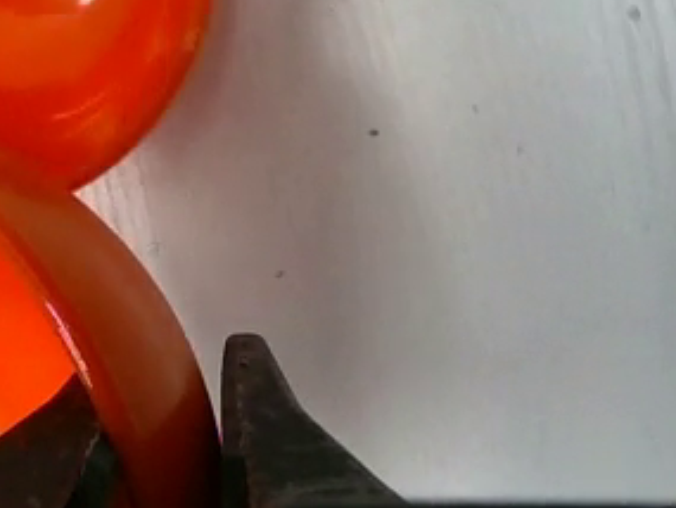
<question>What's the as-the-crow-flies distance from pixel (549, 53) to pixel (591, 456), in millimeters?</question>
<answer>99 mm</answer>
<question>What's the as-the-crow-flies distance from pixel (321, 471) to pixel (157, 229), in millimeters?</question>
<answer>162 mm</answer>
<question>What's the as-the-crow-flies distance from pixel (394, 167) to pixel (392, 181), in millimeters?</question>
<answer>4 mm</answer>
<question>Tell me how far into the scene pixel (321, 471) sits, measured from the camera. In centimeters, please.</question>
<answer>8.9 cm</answer>
